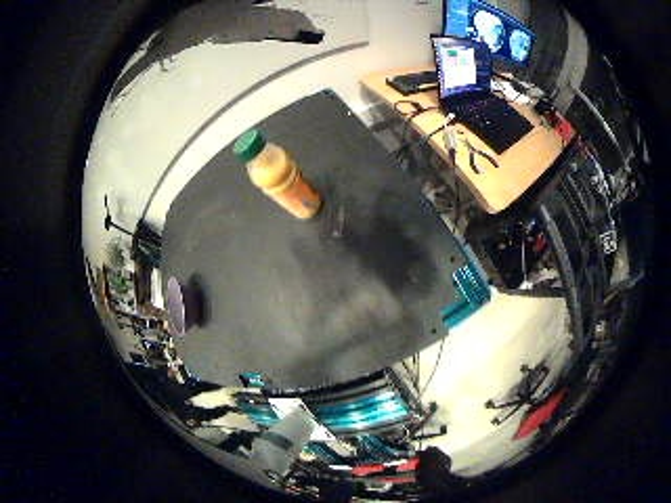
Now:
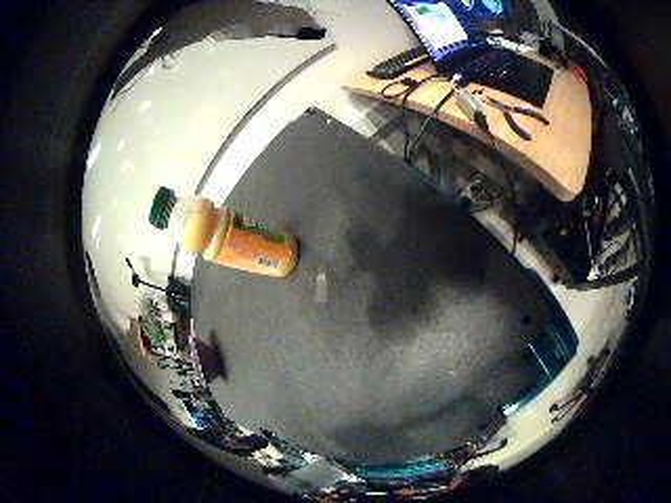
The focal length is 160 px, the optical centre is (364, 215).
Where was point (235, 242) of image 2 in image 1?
[298, 185]
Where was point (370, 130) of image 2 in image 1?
[369, 121]
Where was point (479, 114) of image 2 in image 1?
[452, 149]
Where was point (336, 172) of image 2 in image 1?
[354, 157]
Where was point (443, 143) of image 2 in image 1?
[424, 156]
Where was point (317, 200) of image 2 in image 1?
[337, 172]
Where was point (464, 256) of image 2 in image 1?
[422, 221]
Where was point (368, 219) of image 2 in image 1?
[373, 192]
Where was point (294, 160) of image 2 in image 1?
[314, 134]
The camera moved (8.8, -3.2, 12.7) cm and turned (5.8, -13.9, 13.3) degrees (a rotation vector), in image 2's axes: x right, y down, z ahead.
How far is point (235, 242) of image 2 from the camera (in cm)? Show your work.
Same point in image 1: (298, 185)
Lens distortion: too large to triangulate
Depth ≈ 14.0 cm
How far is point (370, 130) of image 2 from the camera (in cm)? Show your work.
Same point in image 1: (369, 121)
Lens distortion: too large to triangulate
Depth ≈ 75.5 cm
